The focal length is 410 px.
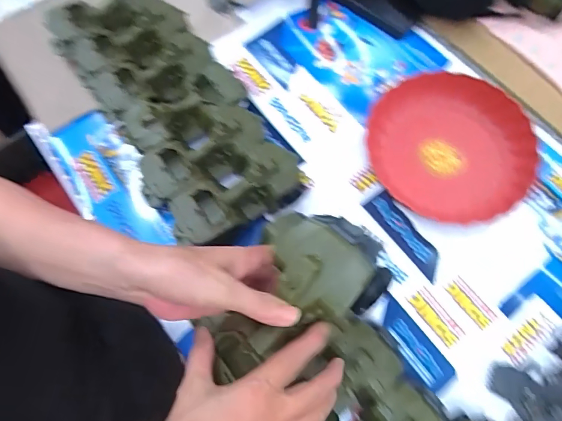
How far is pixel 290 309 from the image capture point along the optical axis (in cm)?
29.8

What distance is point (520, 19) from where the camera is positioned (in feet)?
2.220

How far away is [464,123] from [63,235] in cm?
54.9

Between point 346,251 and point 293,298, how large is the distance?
52 millimetres

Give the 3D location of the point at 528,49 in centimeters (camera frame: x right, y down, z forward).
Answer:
(40.7, -26.5, 64.1)

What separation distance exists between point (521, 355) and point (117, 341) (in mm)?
466

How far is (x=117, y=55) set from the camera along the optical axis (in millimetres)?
628

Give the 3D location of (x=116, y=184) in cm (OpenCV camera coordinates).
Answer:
(-24.5, -3.9, 62.8)

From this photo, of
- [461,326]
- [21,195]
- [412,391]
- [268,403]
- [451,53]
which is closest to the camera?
[268,403]

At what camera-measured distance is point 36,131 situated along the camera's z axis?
0.654 metres

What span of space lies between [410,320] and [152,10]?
583 millimetres

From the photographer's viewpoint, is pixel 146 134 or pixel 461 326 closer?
pixel 461 326

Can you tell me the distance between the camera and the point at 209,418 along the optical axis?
10.53 inches

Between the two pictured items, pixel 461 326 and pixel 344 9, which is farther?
pixel 344 9

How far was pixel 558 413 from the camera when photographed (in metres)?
0.445

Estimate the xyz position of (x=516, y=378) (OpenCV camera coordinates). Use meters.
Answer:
(0.289, 0.206, 0.479)

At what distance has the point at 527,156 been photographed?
565 mm

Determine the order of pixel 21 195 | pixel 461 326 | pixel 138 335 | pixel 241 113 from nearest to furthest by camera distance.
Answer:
1. pixel 21 195
2. pixel 138 335
3. pixel 461 326
4. pixel 241 113

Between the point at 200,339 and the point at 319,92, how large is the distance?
0.455 meters

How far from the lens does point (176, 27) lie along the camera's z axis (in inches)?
25.22

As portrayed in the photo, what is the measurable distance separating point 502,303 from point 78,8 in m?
0.775

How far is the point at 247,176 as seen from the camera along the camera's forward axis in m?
0.532

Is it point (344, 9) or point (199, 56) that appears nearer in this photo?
point (199, 56)
